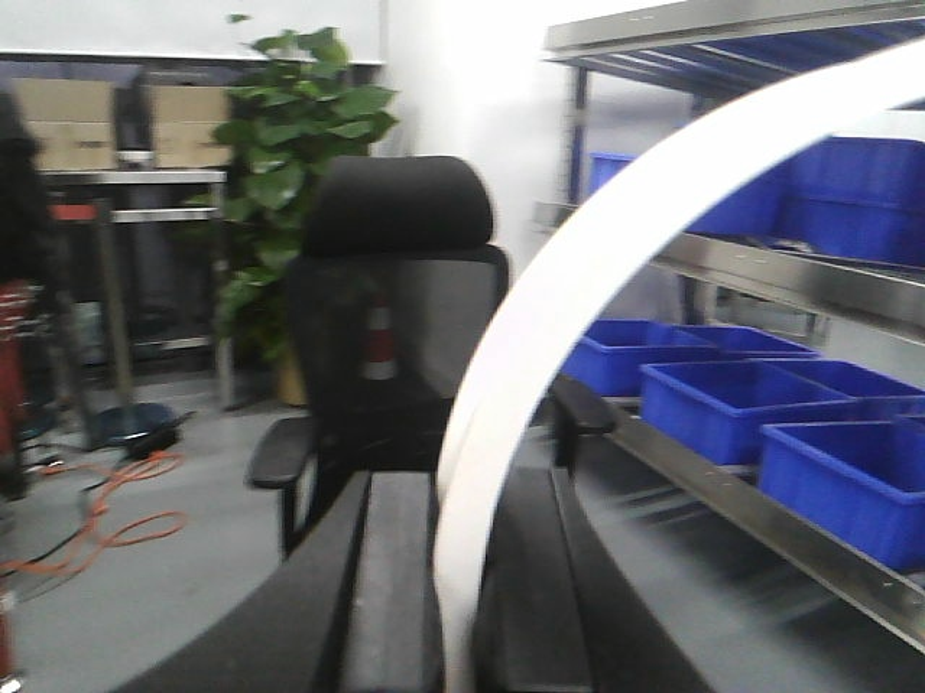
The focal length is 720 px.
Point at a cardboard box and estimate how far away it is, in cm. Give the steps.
Location: (65, 111)
Endpoints: (64, 80), (64, 169)
Apparent span = 169 - 80 = 89 px
Physical span ≈ 28.6 cm
Depth = focal length × physical span / apparent span = 720 × 28.6 / 89 = 231.4 cm
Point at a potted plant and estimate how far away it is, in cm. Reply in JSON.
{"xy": [304, 116], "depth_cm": 257.3}
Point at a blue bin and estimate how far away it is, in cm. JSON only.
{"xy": [714, 407], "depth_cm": 176.9}
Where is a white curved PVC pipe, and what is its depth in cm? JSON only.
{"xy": [691, 169], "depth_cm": 8.5}
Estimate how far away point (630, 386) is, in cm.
214.6
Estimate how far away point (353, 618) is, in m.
0.08
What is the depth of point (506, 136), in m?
2.35
